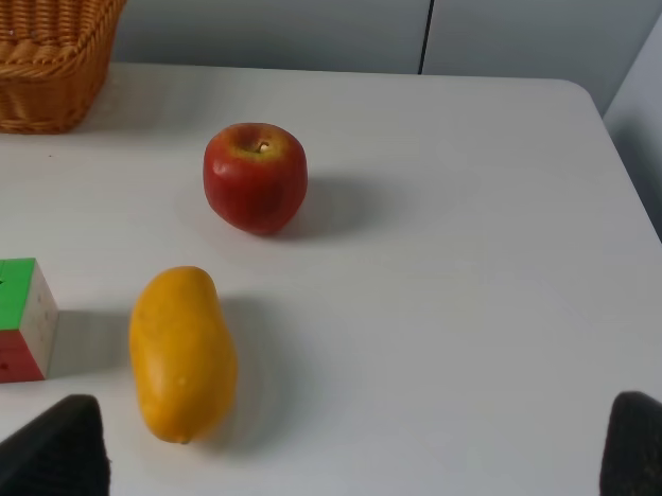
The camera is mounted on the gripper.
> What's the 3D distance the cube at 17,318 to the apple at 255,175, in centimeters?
The distance separating the cube at 17,318 and the apple at 255,175 is roughly 17.4 centimetres.
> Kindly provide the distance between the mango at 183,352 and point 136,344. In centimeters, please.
The mango at 183,352 and point 136,344 are 3.4 centimetres apart.
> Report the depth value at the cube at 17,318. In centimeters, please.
From the viewpoint of this photo, the cube at 17,318 is 36.7 centimetres away.
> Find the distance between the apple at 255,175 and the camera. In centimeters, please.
The image puts the apple at 255,175 at a depth of 45.0 centimetres.
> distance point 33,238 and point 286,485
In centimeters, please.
The Euclidean distance from point 33,238 to point 286,485 measures 27.1 centimetres.
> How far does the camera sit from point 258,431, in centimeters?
The distance between the lens and point 258,431 is 39.9 centimetres.
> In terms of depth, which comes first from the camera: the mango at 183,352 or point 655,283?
Between the mango at 183,352 and point 655,283, the lens is nearest to the mango at 183,352.
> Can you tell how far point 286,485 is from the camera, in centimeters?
The camera is separated from point 286,485 by 37.8 centimetres.
